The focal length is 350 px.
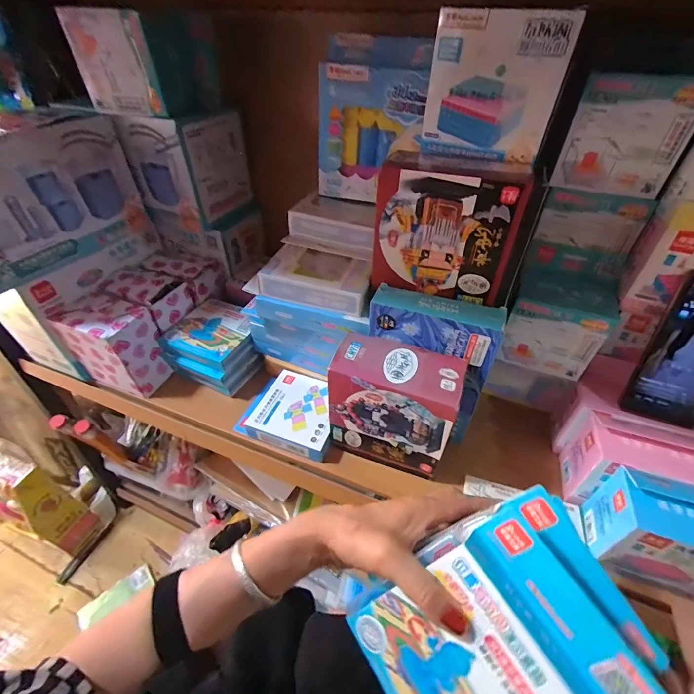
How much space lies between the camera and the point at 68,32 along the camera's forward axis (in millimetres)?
429

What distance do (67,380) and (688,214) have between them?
0.917 meters

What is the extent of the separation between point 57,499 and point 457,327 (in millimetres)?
920

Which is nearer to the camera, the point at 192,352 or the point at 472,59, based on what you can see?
the point at 472,59

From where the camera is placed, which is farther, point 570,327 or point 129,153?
point 129,153

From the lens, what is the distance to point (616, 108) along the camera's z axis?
0.340 metres

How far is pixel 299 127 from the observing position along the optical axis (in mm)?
729

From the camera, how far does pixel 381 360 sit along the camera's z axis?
0.386m

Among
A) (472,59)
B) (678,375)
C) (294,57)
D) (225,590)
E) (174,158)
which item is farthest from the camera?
(294,57)

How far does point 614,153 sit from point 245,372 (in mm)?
537

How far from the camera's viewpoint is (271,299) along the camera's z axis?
0.455 meters

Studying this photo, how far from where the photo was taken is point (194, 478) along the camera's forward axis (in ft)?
2.643

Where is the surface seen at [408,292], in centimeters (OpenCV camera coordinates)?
(6.9, -6.1, 40.0)

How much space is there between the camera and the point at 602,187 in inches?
15.10

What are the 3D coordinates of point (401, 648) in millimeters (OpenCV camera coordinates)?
(38, 212, 249)

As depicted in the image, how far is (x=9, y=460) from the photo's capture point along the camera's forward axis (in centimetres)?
75.2

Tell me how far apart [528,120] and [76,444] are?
1120 millimetres

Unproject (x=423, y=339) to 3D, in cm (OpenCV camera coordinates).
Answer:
(8.6, -0.9, 39.9)

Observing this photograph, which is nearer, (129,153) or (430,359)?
(430,359)

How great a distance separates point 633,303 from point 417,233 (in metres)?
0.253

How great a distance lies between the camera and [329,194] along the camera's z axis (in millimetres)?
524

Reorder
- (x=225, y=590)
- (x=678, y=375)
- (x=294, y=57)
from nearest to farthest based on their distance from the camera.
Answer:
(x=225, y=590) < (x=678, y=375) < (x=294, y=57)

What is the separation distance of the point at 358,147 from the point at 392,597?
509 millimetres
